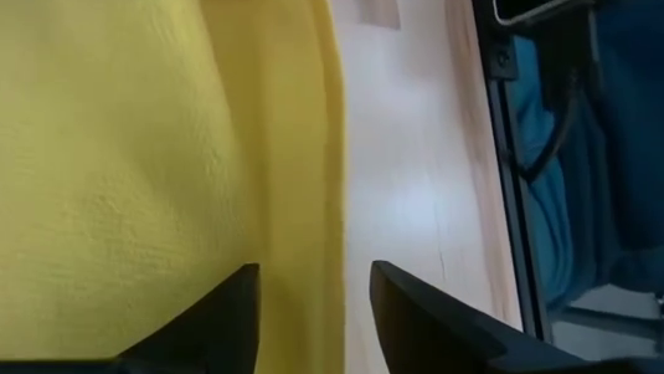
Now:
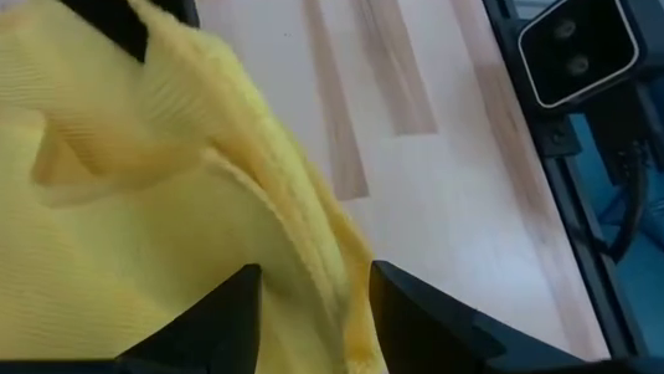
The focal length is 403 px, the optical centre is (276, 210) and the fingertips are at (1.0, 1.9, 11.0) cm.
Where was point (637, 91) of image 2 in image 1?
[588, 14]
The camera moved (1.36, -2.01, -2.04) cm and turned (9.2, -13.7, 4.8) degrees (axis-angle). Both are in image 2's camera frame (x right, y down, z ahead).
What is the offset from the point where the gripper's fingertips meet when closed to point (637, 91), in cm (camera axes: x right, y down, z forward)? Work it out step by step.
Same point in image 1: (588, 14)
Lens distortion: small
Without the rotation = (588, 14) rotated by (-9.2, 13.7, -4.8) degrees = (724, 19)
Shift in x = 724 − 637 = 87 px
Pixels from centre = 724 − 276 = 448 px
Depth = (focal length × move right − pixels from centre × move ahead) ÷ shift = (403 × 1.36 − 448 × (-2.04)) ÷ 87 = (548.08 − (-913.92)) ÷ 87 = 1462 ÷ 87 = 16.8 cm
Right of the camera ≈ 15.2 cm
Down from the camera ≈ -5.0 cm
From the fingertips = (right, down, depth) − fingertips = (15.2, -5.0, 16.8) − (1.0, 1.9, 11.0) = (14.2, -6.9, 5.8) cm
If I closed now, would that point be between the fingertips? no
